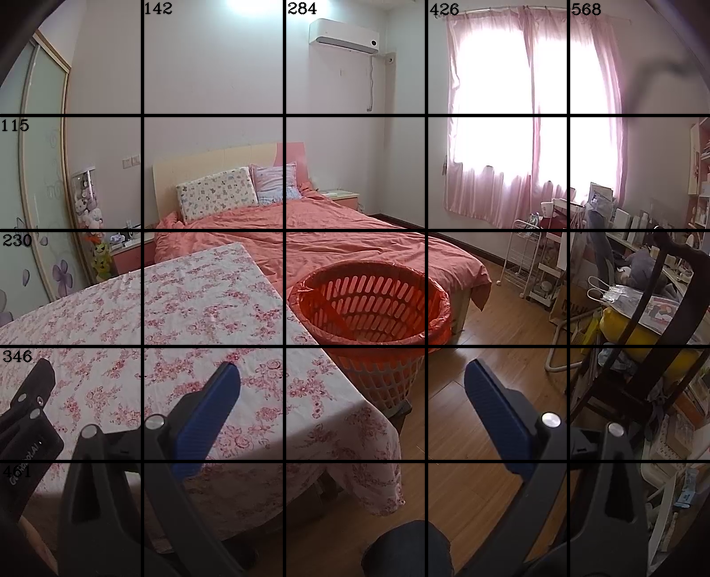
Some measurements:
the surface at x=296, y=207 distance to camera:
6.8 feet.
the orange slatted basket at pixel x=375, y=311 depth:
2.1 feet.
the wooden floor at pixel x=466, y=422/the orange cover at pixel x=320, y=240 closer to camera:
The wooden floor.
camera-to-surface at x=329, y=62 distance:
7.2 feet.
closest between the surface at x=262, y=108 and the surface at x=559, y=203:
The surface at x=559, y=203.
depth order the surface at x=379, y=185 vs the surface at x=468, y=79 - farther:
The surface at x=379, y=185.
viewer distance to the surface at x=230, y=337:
1.2 feet.
